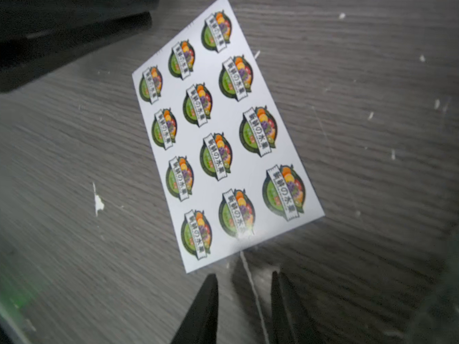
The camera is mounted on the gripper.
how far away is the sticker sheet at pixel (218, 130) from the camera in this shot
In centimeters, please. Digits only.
11.5

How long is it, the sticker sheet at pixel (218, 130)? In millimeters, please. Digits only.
115

